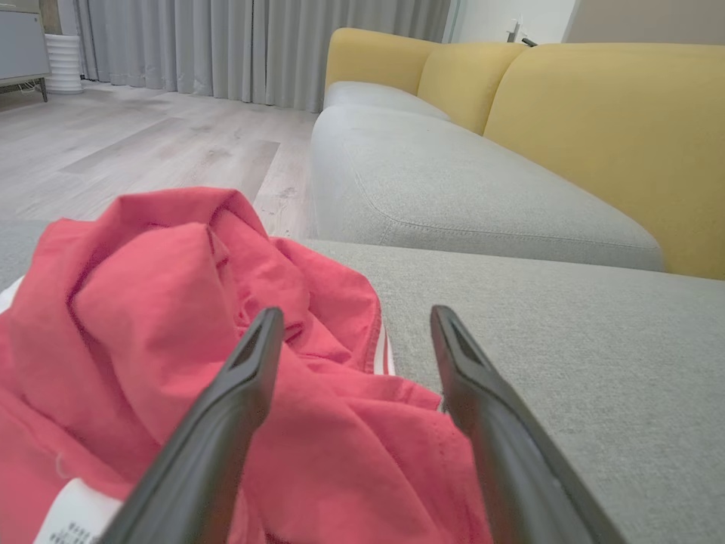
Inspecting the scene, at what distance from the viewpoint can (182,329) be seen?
0.103m

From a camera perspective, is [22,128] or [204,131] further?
[204,131]

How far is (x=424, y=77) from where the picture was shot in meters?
2.387

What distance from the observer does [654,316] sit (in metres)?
0.297

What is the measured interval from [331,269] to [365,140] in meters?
0.716

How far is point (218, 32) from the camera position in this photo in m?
2.973

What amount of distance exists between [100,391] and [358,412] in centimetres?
8.6

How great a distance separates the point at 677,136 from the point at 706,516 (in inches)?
31.20

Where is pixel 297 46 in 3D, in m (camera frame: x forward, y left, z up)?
(3.092, 0.531, 1.865)

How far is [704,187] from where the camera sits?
24.98 inches

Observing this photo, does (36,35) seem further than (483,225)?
Yes

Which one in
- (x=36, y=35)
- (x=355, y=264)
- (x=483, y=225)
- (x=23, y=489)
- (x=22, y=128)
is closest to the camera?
(x=23, y=489)

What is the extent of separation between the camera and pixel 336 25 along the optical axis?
3048 millimetres

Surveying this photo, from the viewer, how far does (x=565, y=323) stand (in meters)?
0.265

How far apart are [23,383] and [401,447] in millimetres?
139

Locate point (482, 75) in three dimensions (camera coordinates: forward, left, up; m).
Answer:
(1.532, -0.491, 0.801)

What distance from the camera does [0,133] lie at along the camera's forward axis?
155.3 centimetres
